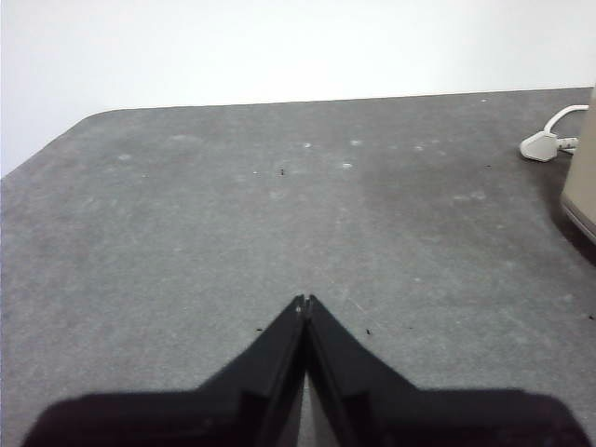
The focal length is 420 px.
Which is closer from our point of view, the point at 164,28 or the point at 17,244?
the point at 17,244

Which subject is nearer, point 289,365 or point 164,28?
point 289,365

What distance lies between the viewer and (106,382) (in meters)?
0.26

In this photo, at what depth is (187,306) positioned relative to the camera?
1.029 feet

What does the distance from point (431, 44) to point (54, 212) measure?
596 mm

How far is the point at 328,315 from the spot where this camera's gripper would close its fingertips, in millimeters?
13

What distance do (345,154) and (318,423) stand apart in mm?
451

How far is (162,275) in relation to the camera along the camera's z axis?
0.35 m

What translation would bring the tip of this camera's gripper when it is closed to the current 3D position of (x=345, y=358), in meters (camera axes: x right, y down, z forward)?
(0.008, -0.001, -0.033)

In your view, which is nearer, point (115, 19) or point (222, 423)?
point (222, 423)

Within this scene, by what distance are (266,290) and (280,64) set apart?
0.50 meters

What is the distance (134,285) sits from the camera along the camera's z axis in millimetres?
338

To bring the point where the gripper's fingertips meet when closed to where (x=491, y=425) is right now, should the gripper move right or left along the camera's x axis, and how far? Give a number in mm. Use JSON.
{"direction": "right", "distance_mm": 22}

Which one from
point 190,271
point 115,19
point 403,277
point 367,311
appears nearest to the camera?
point 367,311

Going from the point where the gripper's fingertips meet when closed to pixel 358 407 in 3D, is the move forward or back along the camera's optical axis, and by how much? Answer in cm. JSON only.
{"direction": "back", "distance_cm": 6.2}

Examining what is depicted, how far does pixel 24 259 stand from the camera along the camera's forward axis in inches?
14.82

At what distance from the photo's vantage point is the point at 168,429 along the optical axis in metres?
0.05

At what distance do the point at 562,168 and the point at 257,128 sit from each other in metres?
0.40

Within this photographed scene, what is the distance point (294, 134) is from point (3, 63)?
0.52 meters

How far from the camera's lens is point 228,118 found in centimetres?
68.1

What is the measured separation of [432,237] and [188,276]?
211 mm

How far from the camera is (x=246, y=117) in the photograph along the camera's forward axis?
681mm

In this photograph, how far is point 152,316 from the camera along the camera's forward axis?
1.009ft

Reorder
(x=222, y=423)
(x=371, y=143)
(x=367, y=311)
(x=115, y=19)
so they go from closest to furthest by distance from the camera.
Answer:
(x=222, y=423), (x=367, y=311), (x=371, y=143), (x=115, y=19)

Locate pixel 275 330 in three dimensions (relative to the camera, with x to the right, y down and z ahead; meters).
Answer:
(-0.007, 0.026, 0.105)

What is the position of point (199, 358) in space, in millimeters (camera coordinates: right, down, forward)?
(-68, 86, 273)

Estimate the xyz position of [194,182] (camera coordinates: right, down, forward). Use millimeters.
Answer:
(-128, -49, 489)
